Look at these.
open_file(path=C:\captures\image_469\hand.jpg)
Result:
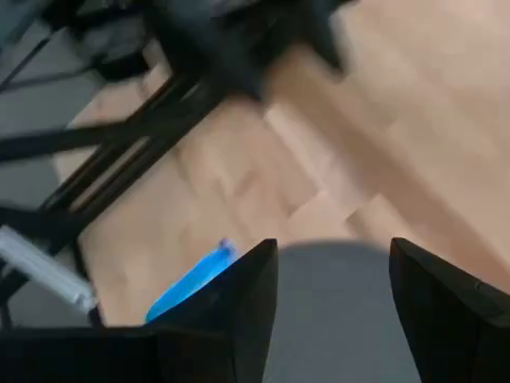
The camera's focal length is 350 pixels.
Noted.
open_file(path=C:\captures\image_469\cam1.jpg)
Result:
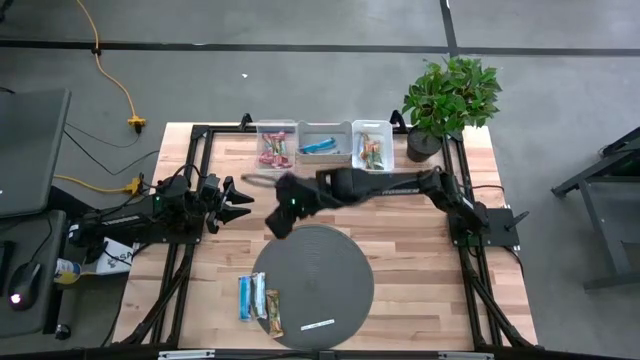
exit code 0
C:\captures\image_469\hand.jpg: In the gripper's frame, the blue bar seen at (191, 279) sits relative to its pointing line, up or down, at 17cm down.
